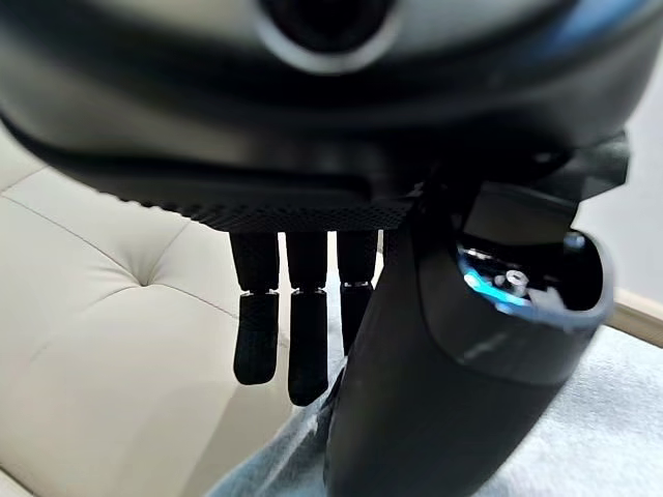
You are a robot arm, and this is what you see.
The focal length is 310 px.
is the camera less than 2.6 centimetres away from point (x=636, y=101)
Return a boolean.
False
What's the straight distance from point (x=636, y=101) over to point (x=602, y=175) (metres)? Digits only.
0.016
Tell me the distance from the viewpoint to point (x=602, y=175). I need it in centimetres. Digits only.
6.0
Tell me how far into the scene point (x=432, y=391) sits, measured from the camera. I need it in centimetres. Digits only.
6.2
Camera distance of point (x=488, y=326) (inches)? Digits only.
2.0
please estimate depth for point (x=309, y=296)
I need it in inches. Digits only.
5.5
